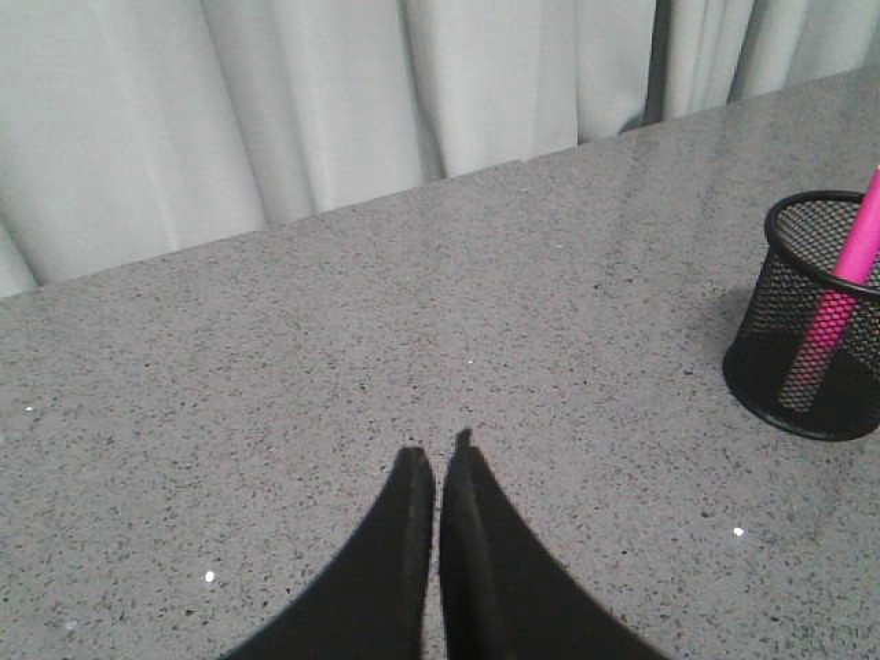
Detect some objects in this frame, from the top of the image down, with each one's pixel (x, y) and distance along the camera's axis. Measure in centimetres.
1. white curtain: [131, 129]; 43.0 cm
2. pink marker: [861, 248]; 32.3 cm
3. black mesh pen holder: [803, 358]; 32.8 cm

